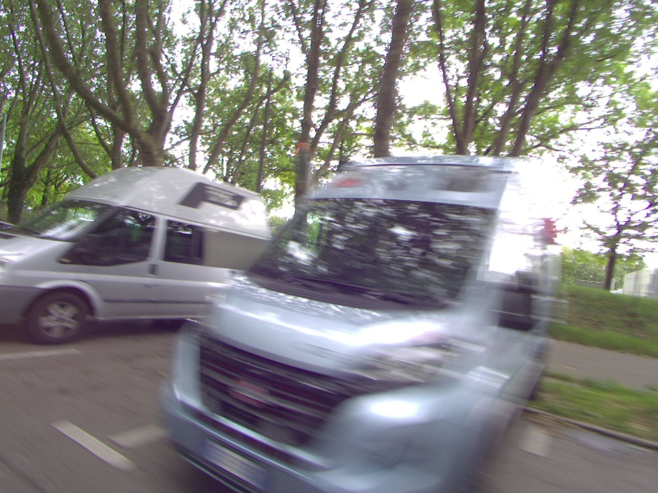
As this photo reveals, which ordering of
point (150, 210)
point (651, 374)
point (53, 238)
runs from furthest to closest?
point (651, 374) → point (150, 210) → point (53, 238)

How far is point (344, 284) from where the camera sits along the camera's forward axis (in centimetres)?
255

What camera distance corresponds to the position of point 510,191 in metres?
2.93

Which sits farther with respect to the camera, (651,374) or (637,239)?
(637,239)

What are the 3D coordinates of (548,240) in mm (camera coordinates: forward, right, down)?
(5033, 2763, -70)

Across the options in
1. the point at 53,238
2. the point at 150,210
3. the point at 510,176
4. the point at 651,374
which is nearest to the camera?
the point at 510,176

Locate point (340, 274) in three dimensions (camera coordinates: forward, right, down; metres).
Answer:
(2.72, 0.08, 0.18)

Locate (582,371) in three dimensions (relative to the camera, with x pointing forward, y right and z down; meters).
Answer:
(7.59, 4.85, 2.30)

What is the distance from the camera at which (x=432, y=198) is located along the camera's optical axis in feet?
10.0

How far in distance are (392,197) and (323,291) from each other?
1.04 m

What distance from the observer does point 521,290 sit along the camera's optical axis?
237 cm

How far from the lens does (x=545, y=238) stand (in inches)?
190

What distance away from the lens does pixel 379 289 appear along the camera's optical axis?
2448 millimetres

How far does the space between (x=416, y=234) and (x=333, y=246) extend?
2264 millimetres

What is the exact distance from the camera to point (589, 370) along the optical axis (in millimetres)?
7596

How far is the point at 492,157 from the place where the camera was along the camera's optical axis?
3506mm

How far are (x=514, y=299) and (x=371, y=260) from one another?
1805 mm

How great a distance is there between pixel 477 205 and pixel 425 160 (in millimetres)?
960

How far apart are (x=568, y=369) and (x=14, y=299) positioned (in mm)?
8772

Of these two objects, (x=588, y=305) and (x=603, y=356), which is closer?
(x=603, y=356)

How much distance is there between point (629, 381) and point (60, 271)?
938 cm

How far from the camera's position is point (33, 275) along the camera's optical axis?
4.94m

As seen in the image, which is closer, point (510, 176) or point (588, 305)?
point (510, 176)
